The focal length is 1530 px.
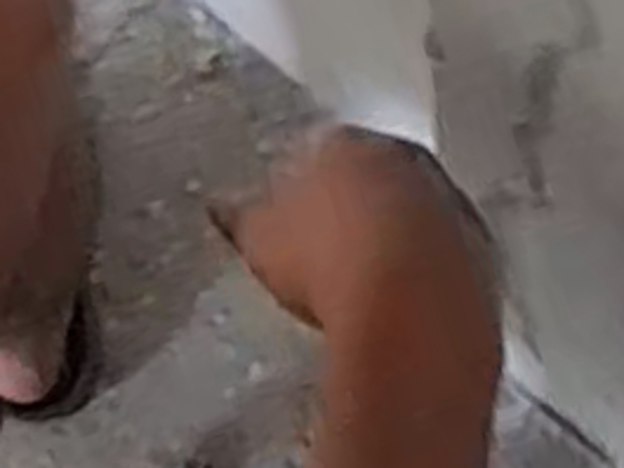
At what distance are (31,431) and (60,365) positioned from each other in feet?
0.186

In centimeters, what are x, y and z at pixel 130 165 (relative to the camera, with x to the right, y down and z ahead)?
(-13.5, -5.2, 116.0)

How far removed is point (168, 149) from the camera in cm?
116.0

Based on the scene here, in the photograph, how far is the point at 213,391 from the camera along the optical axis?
109.3 centimetres

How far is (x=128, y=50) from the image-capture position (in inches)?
46.52

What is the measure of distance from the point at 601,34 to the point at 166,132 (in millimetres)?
656

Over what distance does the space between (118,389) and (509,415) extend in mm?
279

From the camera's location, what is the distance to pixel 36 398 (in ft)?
3.564

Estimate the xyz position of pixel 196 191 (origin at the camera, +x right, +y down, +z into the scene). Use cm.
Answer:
(-8.5, -3.2, 114.4)

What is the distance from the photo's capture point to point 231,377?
1.095m

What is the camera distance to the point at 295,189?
0.537m

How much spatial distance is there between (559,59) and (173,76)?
0.620 m

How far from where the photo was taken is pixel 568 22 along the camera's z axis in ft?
1.833

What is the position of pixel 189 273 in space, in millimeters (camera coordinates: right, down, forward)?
(-89, 29, 1134)

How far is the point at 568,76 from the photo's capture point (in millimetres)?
588

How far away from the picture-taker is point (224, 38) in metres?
1.171
